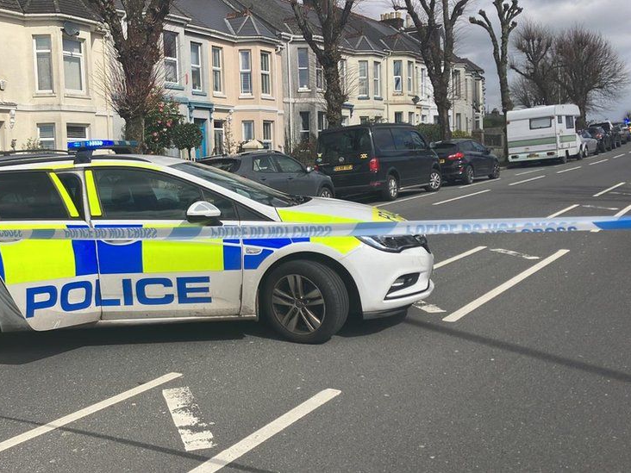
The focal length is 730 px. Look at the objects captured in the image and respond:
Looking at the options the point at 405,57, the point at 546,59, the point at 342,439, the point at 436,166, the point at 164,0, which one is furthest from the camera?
the point at 546,59

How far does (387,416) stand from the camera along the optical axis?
14.2ft

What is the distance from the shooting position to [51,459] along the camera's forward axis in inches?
153

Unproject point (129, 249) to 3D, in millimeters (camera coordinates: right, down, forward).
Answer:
(-1433, 100, 5565)

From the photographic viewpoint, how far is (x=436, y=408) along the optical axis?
4.43m

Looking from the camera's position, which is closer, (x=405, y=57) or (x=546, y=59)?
(x=405, y=57)

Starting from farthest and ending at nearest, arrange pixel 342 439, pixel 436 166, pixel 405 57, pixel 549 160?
pixel 405 57 → pixel 549 160 → pixel 436 166 → pixel 342 439

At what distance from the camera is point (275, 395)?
4716 millimetres

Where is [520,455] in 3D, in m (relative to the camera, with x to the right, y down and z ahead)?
(1.06, 1.13, 3.81)

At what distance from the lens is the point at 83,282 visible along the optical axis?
5.58m

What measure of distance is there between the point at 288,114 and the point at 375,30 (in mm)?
14281

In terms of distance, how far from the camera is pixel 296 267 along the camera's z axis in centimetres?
564

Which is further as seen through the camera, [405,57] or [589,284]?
[405,57]

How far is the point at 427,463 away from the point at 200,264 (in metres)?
2.53

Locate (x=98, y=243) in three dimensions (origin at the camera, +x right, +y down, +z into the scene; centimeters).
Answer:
(-168, 5, 559)

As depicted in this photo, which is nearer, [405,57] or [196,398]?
[196,398]

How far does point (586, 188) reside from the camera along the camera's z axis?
62.6 ft

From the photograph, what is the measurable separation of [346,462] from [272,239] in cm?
222

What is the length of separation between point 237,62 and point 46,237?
30130 millimetres

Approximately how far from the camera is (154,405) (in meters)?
4.63

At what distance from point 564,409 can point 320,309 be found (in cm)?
200

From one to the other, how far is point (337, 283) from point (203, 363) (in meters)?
1.19

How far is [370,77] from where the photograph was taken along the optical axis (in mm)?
43128
